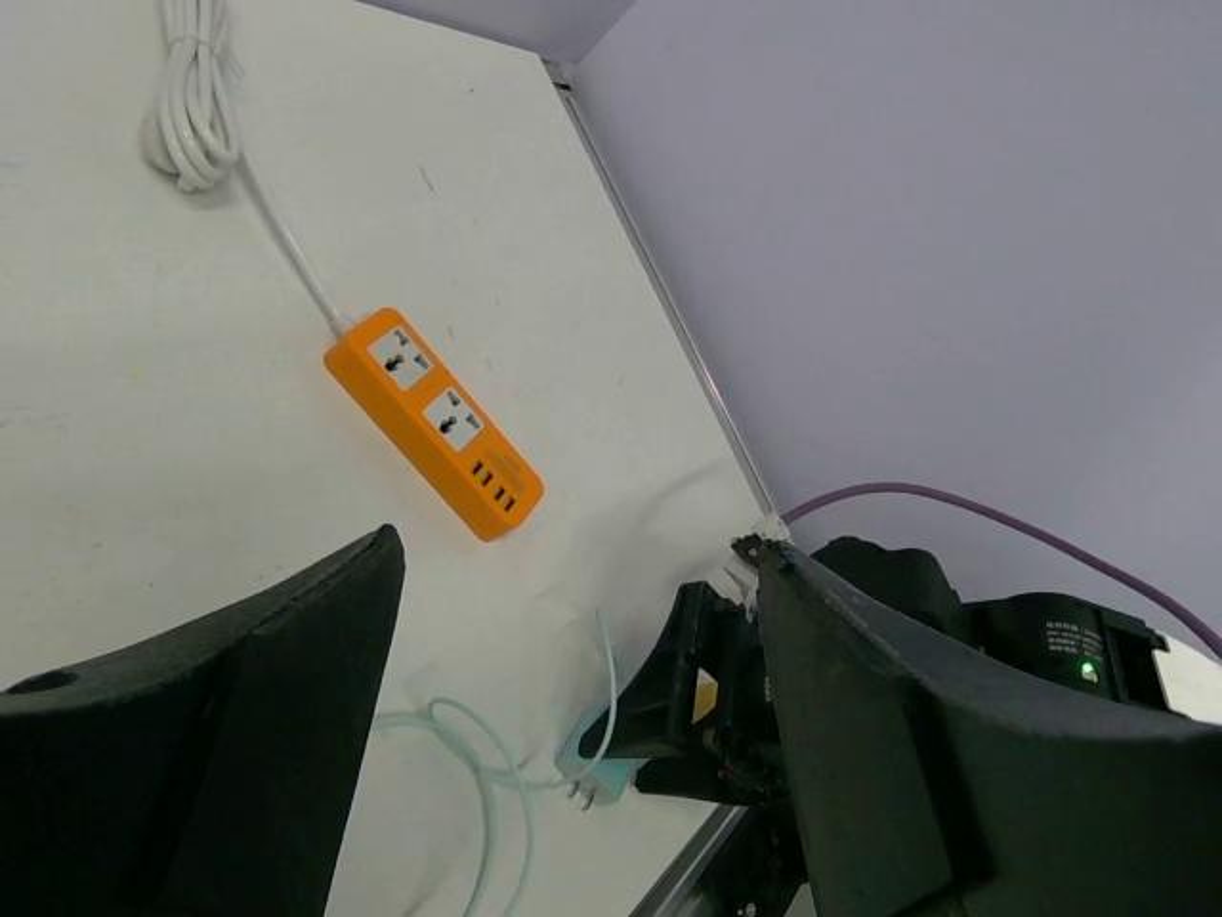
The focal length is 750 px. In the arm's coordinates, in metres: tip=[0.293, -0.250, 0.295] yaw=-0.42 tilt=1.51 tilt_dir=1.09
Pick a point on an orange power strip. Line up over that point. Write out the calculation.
Orange power strip: at (379, 362)
Going straight down, the gripper lands at: (146, 766)
Error right in the image ≈ 0.040 m
Error up in the image ≈ 0.231 m
Image right, in the arm's axes = (cos(yaw), sin(yaw)) = (cos(-0.42), sin(-0.42)) = (0.913, -0.408)
Image up, in the arm's axes = (-sin(yaw), cos(yaw)) = (0.408, 0.913)
Move = error right * image right + error up * image up = 0.040 * (0.913, -0.408) + 0.231 * (0.408, 0.913) = (0.131, 0.195) m
New position = tip + move = (0.293, -0.250) + (0.131, 0.195) = (0.424, -0.055) m
Length of the move = sqrt(0.131^2 + 0.195^2) = 0.235 m
Lined up to begin with (within 0.02 m)? 0.235 >= 0.02, so no
